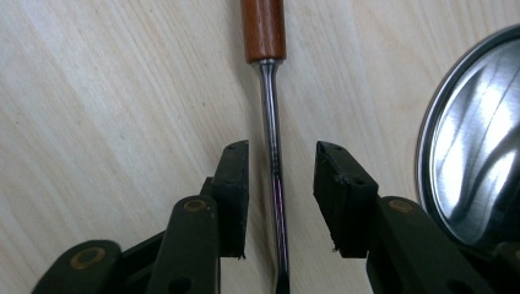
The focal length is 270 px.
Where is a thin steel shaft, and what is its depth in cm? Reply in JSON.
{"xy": [267, 64], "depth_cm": 10.7}
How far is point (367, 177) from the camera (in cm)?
7.7
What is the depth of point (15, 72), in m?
0.109
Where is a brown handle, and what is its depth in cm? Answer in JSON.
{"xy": [263, 33], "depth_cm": 10.3}
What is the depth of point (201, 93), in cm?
12.3
